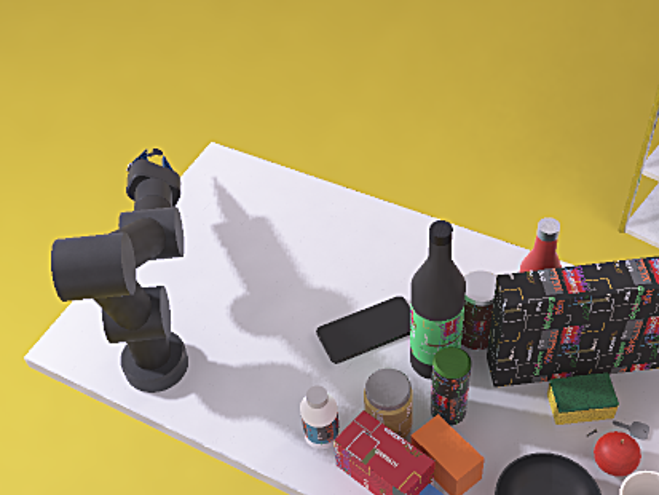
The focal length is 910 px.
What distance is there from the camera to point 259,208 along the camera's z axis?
1.650 meters

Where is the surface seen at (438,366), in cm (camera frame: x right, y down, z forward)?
(14.8, 16.3, 124.5)

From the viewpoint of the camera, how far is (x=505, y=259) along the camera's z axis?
60.43 inches

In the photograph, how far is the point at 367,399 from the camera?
1266 mm

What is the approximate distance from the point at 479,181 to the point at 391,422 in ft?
5.397

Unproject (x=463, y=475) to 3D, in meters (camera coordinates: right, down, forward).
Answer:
(0.180, 0.306, 1.214)

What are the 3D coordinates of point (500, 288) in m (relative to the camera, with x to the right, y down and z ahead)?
(0.232, 0.056, 1.243)

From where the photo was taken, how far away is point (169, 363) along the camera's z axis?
4.580 feet

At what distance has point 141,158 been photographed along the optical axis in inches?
62.26

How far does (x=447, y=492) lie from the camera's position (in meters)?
1.262

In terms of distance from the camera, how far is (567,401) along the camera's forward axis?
130.2 cm

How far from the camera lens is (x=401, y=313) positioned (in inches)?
57.64

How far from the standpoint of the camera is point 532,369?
1344 mm
